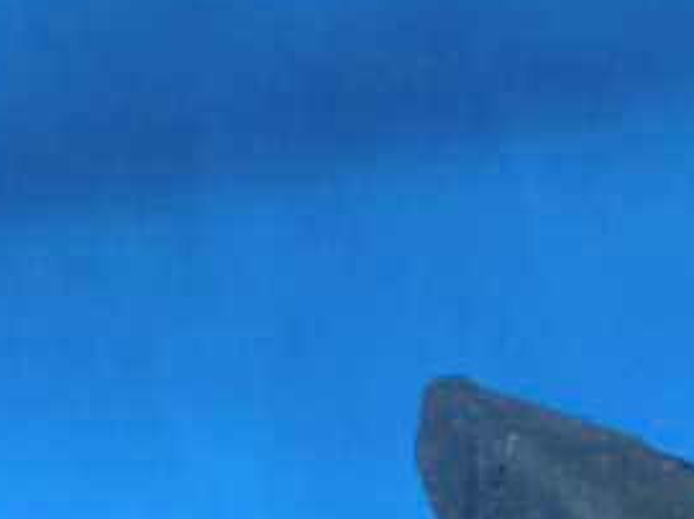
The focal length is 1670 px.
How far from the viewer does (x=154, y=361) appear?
0.239 meters

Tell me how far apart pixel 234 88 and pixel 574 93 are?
0.163 feet

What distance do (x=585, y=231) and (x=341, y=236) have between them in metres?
0.036

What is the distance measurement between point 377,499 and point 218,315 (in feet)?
0.116

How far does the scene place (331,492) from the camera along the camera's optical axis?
242 millimetres

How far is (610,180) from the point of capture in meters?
0.249

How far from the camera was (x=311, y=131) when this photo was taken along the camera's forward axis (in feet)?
0.800

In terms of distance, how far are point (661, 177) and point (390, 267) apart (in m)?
0.042

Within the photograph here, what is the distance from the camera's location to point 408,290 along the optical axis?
0.801ft

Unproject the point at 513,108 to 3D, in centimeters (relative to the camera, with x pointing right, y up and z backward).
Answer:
(2.4, 2.2, -24.8)

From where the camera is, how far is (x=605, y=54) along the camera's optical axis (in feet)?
0.820

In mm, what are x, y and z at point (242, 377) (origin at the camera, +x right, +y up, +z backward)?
(-15, -17, -240)

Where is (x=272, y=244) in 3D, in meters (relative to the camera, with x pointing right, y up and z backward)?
(-0.011, 0.002, -0.242)

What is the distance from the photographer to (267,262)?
24.1 cm

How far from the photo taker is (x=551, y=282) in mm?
248

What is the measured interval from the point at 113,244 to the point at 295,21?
1.64 inches

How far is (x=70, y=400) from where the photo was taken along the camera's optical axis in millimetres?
237

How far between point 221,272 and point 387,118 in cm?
3.3
